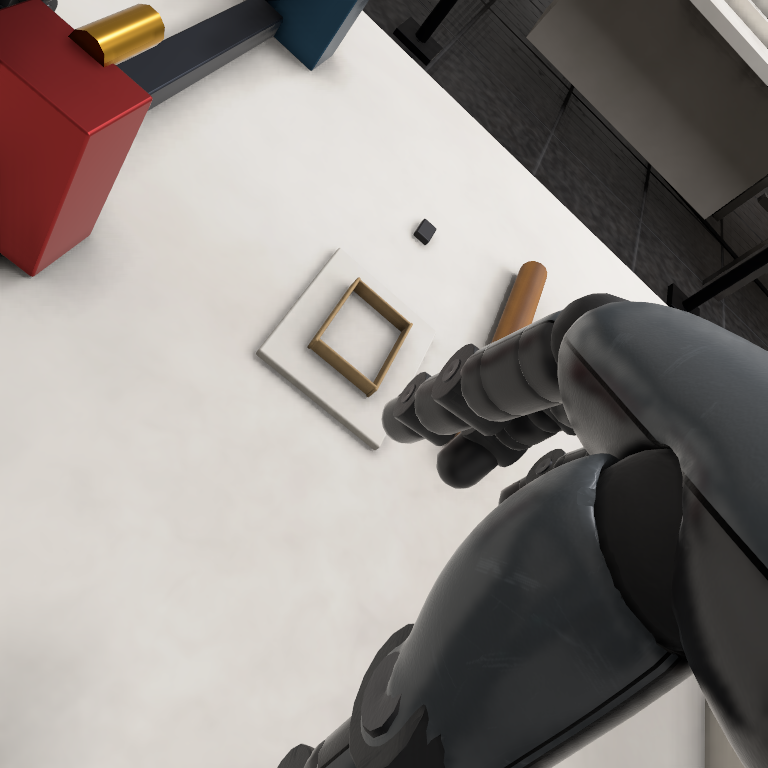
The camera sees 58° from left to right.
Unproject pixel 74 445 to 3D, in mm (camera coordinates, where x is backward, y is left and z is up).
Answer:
(-413, 183, -36)

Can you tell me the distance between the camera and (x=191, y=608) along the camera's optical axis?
1.335 feet

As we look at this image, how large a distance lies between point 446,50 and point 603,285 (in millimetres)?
2413

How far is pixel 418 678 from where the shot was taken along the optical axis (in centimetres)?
9.8

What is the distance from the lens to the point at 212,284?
0.534 metres

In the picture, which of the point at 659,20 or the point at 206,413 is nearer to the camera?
the point at 206,413

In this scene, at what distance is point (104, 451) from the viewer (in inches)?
16.60

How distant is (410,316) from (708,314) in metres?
3.021

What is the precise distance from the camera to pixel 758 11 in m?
2.817

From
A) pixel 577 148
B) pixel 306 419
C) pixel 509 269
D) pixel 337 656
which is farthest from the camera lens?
pixel 577 148

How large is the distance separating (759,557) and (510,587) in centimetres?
3.1

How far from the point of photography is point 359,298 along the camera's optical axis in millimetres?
614

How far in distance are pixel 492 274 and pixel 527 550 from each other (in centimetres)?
71.3

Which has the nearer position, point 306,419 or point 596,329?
point 596,329

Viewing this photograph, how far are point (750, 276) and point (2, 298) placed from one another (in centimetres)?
348.8

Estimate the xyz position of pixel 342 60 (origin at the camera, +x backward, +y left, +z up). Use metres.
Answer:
(-0.813, 0.048, 0.376)

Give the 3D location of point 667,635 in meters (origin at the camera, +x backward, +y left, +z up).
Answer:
(-0.081, -0.033, -0.029)

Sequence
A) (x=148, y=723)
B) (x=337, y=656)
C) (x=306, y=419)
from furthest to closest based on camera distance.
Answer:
1. (x=306, y=419)
2. (x=337, y=656)
3. (x=148, y=723)

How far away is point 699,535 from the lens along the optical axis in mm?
72

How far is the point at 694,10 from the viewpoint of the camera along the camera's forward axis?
9.593 feet

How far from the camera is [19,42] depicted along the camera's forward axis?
363 mm

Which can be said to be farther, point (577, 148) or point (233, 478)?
point (577, 148)
